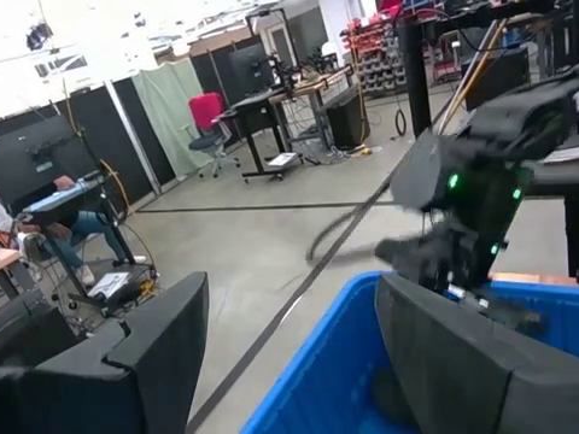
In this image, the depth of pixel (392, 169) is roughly 3756 millimetres.
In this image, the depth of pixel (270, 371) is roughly 1956 millimetres.
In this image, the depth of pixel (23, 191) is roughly 2661 millimetres.
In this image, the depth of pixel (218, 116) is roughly 4959 millimetres.
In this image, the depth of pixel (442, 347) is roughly 77 millimetres.
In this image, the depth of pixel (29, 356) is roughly 2107 millimetres.
